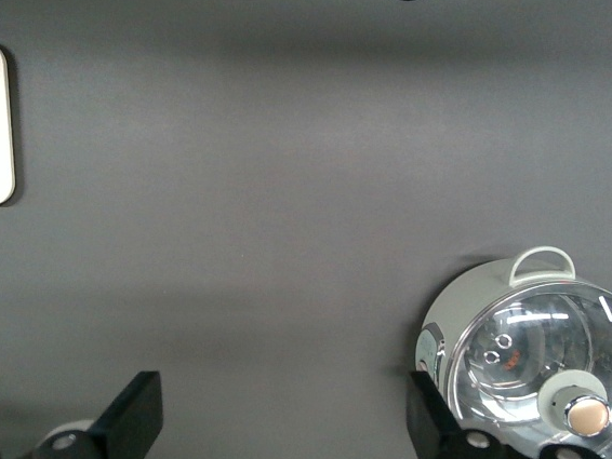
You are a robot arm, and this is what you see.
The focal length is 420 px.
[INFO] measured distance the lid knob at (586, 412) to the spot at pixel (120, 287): 57.8 cm
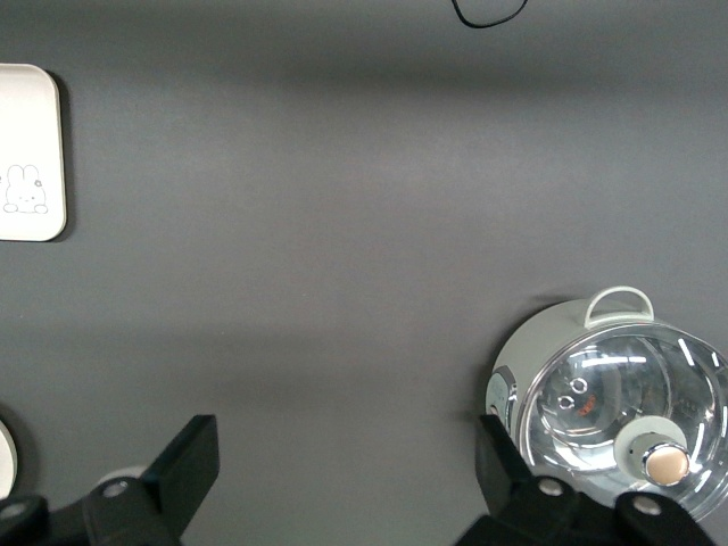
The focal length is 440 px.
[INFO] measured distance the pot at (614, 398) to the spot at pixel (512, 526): 50.9 cm
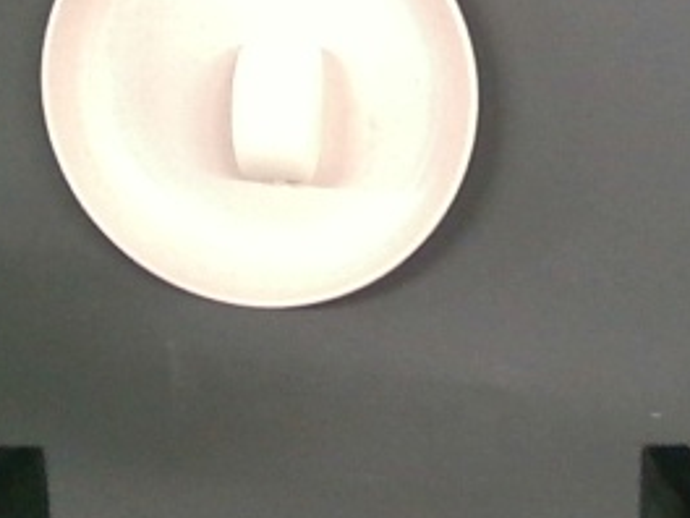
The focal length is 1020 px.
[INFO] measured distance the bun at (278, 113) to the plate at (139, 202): 9.9 cm
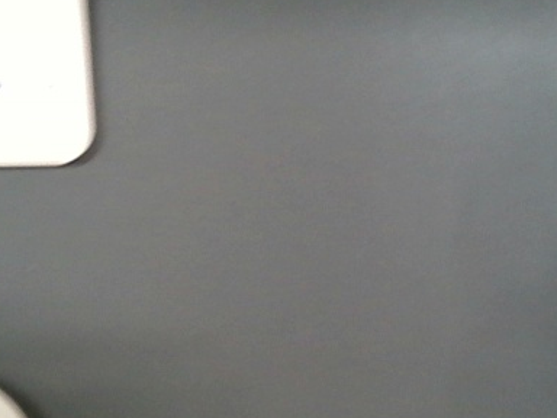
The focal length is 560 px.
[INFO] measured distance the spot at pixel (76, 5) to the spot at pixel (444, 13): 34.8 cm
